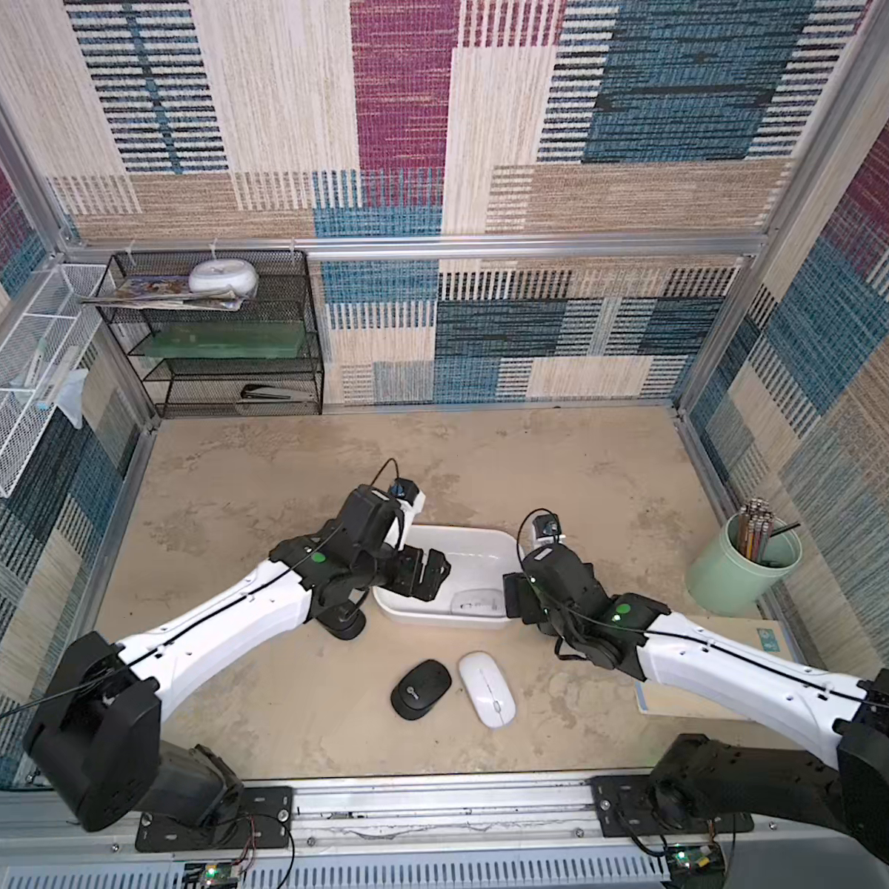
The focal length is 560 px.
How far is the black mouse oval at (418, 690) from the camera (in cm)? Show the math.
True span ~ 10.3 cm
Endpoints: (396, 717), (440, 662)
Apparent span = sqrt((440 - 396)**2 + (717 - 662)**2) = 70 px
Distance from the camera = focal length * true span / apparent span = 560 * 10.3 / 70 = 82.4 cm
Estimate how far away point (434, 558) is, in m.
0.740
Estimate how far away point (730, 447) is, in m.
1.117
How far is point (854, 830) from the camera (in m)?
0.451
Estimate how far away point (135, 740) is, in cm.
40.9
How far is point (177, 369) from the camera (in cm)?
116.8
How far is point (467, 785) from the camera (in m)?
0.790
